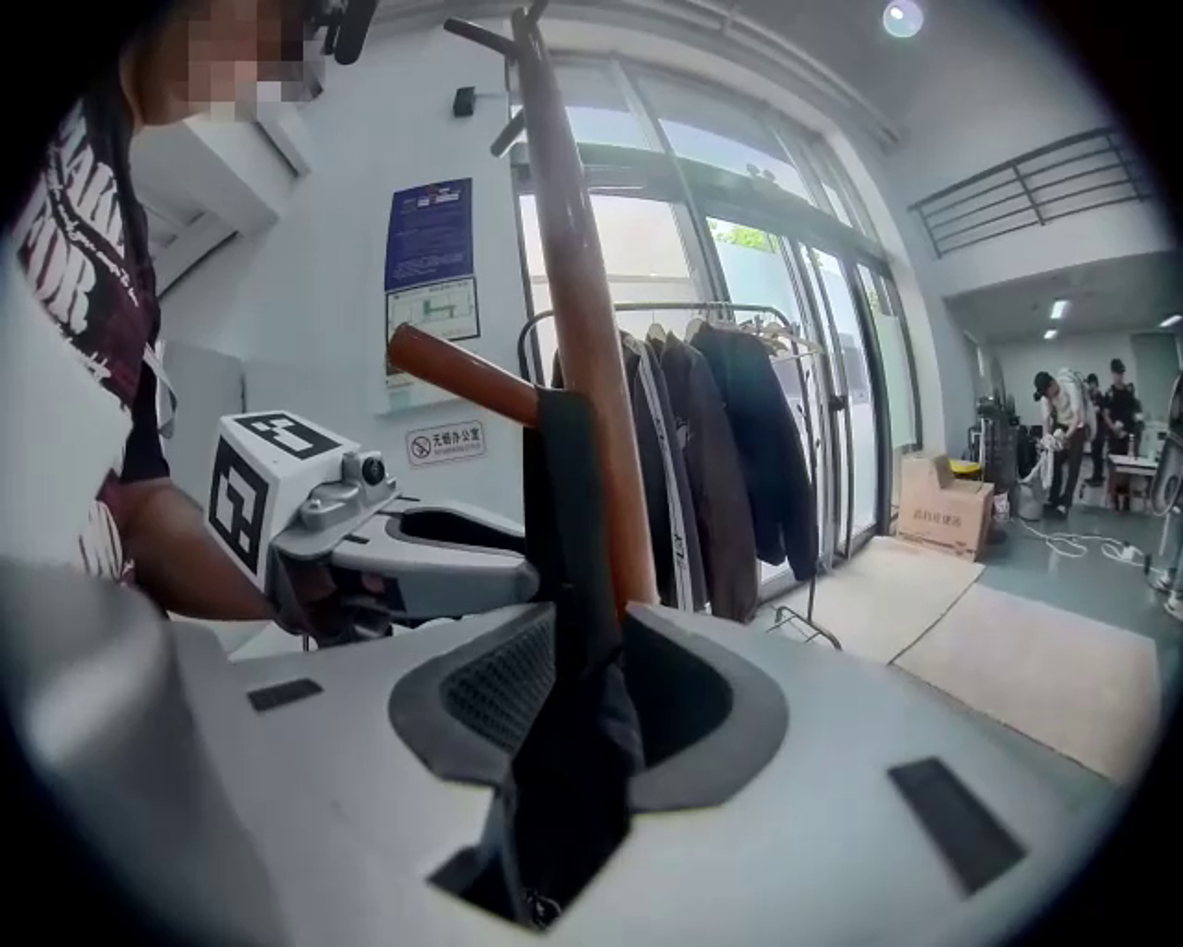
Depth of the peg seen at (463, 376) from the viewer in cm? A rough figure will do. Answer: 10 centimeters
is the peg seen at (463, 376) thinner than 4 centimeters across Answer: yes
